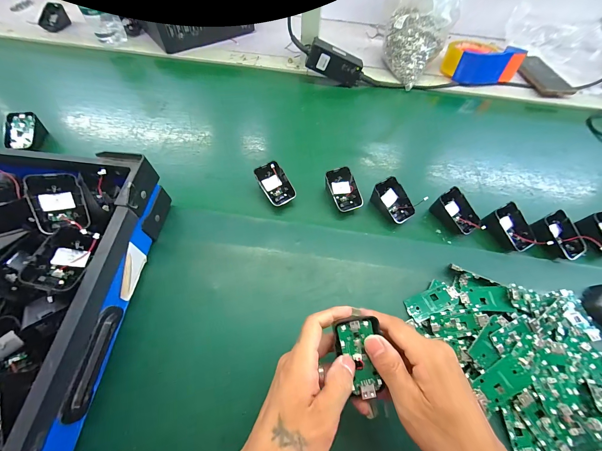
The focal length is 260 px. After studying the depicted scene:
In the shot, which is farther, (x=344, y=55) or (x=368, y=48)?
(x=368, y=48)

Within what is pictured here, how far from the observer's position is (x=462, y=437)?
190 mm

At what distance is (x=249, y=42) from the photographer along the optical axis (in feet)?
2.102

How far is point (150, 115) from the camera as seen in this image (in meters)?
0.506

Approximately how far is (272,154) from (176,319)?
0.315 m

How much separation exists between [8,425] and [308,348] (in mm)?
248

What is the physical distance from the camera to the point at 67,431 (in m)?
0.245

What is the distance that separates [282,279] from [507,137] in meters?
0.573

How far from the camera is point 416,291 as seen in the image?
1.141 feet

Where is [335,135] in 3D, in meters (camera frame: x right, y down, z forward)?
(0.071, -0.189, 0.539)

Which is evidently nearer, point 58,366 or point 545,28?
point 58,366

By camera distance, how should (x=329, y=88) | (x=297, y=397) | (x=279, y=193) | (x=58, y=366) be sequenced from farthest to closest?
1. (x=329, y=88)
2. (x=279, y=193)
3. (x=58, y=366)
4. (x=297, y=397)

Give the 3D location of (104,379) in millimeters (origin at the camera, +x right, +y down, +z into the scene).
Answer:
(-220, 172, 287)

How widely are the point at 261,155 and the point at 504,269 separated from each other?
43.7 cm

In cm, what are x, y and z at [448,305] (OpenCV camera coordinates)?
(18.5, 10.1, 32.4)

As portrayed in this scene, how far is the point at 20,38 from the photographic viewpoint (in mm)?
633

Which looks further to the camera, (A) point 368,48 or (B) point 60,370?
(A) point 368,48

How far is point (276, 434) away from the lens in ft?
0.617

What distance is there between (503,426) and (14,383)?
0.473 m

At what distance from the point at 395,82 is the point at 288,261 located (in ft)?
1.632

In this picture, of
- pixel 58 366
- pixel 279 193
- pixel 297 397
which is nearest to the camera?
pixel 297 397

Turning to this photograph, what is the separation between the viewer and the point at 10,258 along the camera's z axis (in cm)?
26.5

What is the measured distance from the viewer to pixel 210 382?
1.016 ft
